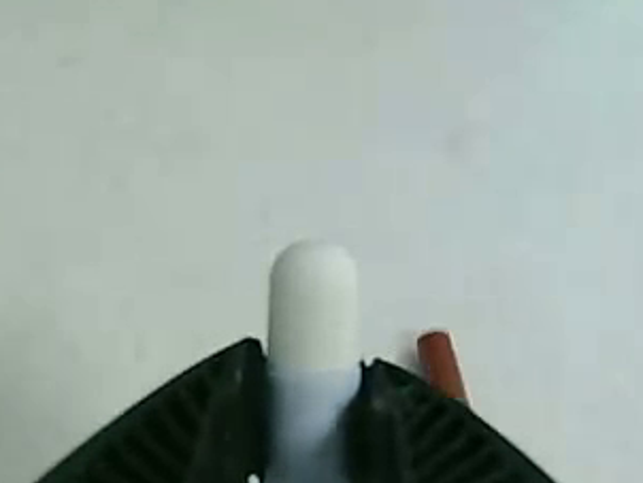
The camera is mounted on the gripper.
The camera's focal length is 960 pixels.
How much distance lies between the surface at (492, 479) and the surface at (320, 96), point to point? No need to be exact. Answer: The distance is about 214 millimetres.
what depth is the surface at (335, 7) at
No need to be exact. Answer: It's about 334 millimetres away.
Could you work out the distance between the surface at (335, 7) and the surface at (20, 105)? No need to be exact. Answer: 117 millimetres
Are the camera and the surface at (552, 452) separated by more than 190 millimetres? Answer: yes
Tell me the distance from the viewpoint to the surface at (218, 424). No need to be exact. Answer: I'd estimate 116 millimetres.
